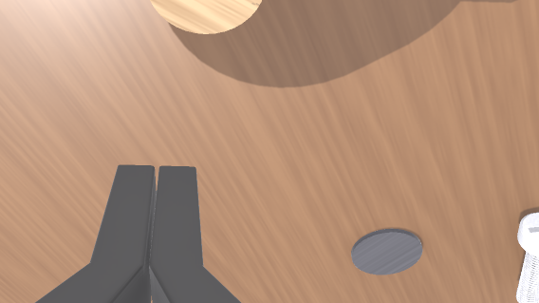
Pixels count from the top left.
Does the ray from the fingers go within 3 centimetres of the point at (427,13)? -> No
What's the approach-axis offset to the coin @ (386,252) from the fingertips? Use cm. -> The coin @ (386,252): 4.2 centimetres.
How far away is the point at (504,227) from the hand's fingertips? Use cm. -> Around 14.3 centimetres, I'd say.
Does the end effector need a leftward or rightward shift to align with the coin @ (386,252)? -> From what I can see, right.
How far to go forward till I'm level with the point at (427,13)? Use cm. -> Looks like 5.1 centimetres.
